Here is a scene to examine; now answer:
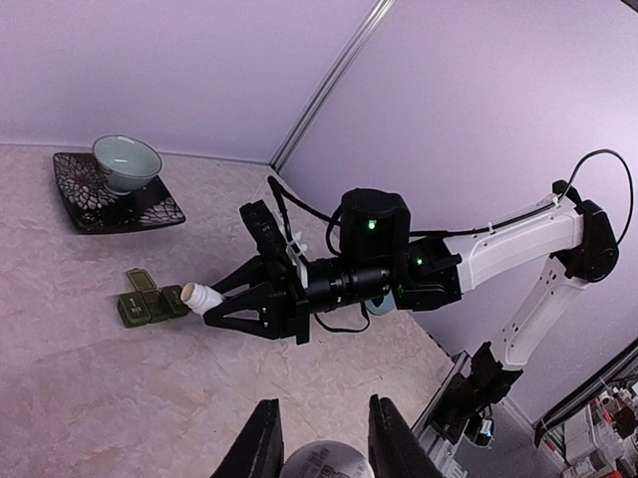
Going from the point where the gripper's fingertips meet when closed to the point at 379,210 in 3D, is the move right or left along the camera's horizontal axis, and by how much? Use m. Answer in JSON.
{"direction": "right", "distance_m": 0.056}

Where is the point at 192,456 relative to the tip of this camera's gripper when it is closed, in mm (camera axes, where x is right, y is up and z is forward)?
(-127, -163, 192)

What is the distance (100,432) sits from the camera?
0.25 meters

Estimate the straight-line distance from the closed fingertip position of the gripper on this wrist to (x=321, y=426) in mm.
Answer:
360

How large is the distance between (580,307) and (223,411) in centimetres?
72.2

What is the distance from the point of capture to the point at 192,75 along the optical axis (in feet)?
2.10

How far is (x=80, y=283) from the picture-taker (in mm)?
354

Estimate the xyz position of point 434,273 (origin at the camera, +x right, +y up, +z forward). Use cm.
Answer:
(12.4, -3.7, 36.9)

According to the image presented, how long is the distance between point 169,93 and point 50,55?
10.57 inches

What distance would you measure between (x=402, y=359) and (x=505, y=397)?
1.126 ft

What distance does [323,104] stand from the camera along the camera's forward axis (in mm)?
949

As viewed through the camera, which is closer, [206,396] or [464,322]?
[206,396]

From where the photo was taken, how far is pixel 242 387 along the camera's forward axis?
389 millimetres

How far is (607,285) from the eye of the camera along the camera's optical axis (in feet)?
1.87

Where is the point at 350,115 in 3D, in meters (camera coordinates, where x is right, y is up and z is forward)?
(0.081, 0.334, 0.904)

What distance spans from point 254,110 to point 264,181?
184 millimetres

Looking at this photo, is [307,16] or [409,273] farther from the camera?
[307,16]

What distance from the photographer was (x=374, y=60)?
2.781 feet

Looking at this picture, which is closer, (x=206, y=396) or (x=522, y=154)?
(x=206, y=396)

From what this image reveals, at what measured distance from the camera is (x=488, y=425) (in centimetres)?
56.7

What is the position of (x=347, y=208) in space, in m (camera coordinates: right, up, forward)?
(0.026, 0.030, 0.342)

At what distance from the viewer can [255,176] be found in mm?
864

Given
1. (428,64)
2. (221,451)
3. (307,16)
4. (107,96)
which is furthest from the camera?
(428,64)

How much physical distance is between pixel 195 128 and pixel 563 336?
0.96m

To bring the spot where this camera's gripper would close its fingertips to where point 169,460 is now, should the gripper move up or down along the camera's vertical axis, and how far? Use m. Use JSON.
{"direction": "down", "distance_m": 0.160}

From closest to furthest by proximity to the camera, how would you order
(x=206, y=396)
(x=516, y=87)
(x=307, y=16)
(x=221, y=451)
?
(x=221, y=451), (x=206, y=396), (x=516, y=87), (x=307, y=16)

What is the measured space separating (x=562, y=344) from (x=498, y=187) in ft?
1.26
